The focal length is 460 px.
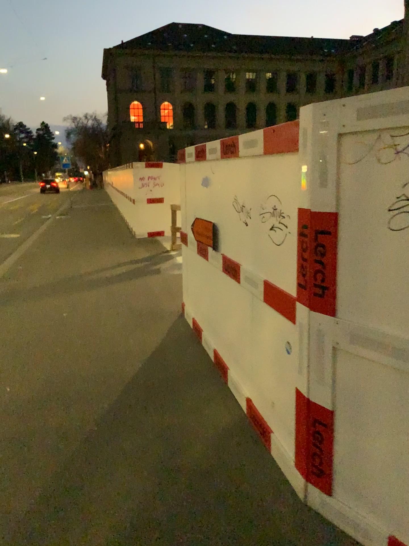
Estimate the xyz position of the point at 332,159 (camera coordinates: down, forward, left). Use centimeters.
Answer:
(-49, 210, -59)

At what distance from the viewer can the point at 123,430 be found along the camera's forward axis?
3.31m

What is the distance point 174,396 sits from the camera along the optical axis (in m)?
3.79

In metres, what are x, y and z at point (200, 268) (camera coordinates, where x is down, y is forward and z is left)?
(0.02, 4.72, 0.03)

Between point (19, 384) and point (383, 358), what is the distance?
10.7 ft

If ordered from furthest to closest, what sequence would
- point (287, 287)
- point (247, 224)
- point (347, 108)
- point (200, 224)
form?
point (200, 224) → point (247, 224) → point (287, 287) → point (347, 108)

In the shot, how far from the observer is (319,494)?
246 centimetres

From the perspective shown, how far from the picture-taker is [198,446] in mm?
3109

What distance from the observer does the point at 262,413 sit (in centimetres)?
312

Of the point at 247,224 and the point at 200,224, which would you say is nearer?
the point at 247,224

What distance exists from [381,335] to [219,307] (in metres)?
2.23

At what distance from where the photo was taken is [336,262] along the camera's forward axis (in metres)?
2.18

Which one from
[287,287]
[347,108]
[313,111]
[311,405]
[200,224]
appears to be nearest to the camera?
[347,108]

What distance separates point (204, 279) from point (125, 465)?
2094mm

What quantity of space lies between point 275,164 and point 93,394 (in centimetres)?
245

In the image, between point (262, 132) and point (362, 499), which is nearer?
point (362, 499)

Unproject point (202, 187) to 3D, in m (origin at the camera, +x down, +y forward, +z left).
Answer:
(-0.77, 4.44, 0.01)

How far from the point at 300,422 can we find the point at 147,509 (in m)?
0.98

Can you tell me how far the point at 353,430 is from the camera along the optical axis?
223 cm

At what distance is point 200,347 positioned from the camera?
187 inches

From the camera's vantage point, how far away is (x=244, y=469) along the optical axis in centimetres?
285

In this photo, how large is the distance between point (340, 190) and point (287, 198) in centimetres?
50

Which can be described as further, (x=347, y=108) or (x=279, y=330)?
(x=279, y=330)
